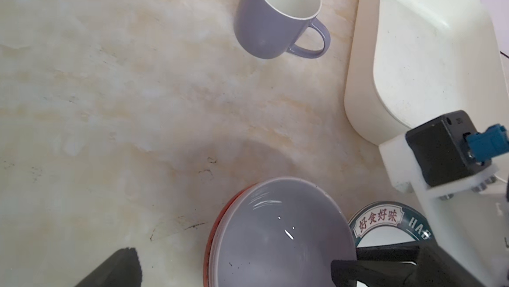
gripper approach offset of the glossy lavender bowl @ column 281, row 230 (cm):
13.2
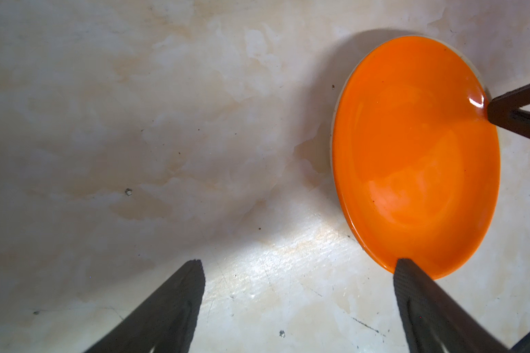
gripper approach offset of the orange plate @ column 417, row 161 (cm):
9.0
